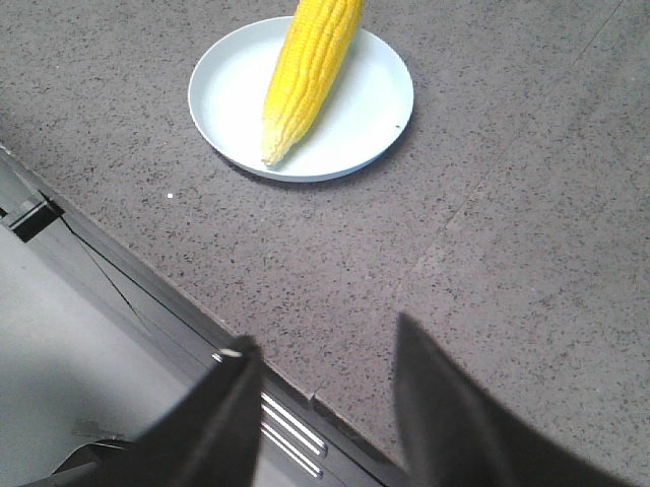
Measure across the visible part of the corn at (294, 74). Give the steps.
Actual size ≈ 4.5 cm
Endpoints: (275, 67), (329, 89)
Size in pixels = √((329 − 275)² + (89 − 67)²) = 58 px
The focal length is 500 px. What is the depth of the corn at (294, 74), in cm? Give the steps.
Distance from the camera = focal length × actual size / size in pixels = 500 × 4.5 / 58 = 38.8 cm
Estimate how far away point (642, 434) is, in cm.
29.6
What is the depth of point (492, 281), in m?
0.346
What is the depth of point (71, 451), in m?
1.040
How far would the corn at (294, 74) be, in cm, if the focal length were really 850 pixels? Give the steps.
Distance from the camera = focal length × actual size / size in pixels = 850 × 4.5 / 58 = 65.9 cm
